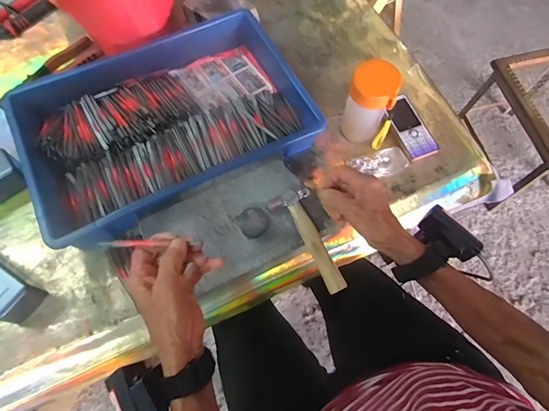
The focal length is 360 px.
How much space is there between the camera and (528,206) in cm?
114.8

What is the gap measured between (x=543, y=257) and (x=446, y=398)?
0.99m

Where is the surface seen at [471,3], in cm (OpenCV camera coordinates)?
(79.6, -81.9, 146.8)

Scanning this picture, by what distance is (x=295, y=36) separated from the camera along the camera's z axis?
713mm

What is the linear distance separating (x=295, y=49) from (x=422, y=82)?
246 millimetres

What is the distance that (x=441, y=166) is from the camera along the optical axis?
606 millimetres

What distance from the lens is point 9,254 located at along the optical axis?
1.830 feet

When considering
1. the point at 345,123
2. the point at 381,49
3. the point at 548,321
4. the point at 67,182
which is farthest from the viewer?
the point at 548,321

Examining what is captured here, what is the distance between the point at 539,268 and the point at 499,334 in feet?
2.87

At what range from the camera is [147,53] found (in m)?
0.64

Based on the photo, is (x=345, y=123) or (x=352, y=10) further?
(x=352, y=10)

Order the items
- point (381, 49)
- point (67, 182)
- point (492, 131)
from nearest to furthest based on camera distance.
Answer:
point (67, 182)
point (381, 49)
point (492, 131)

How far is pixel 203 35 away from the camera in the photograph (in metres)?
0.66

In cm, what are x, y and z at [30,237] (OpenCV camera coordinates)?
(-36.3, 4.7, 54.7)

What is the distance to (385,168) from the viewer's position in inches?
23.85

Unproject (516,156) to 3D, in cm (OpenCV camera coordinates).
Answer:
(81.1, -16.6, 121.9)

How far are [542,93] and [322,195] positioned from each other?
4.319 feet

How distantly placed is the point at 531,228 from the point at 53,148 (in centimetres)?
127.8

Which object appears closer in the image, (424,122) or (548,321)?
(424,122)

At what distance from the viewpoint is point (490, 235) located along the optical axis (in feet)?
3.68

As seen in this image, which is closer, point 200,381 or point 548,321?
point 200,381

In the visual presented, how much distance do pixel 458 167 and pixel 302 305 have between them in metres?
0.60

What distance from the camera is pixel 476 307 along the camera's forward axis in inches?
15.59
